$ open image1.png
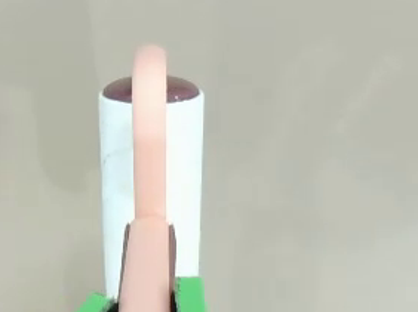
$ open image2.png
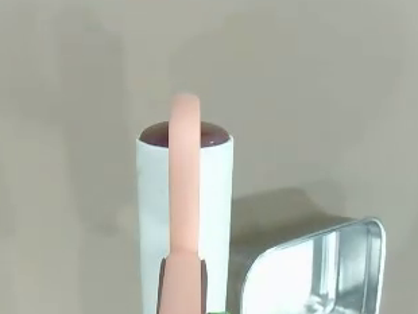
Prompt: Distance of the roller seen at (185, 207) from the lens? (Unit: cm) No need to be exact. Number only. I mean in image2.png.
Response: 18

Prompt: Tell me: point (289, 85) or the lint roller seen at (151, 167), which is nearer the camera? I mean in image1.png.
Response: lint roller seen at (151, 167)

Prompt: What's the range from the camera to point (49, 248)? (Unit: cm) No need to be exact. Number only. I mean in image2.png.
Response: 30

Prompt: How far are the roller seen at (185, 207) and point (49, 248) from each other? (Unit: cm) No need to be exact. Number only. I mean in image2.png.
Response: 16

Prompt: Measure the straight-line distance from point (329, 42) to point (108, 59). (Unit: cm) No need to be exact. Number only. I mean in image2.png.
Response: 23

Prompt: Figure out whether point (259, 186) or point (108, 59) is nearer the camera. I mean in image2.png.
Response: point (108, 59)

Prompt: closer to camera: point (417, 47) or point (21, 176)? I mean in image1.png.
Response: point (21, 176)

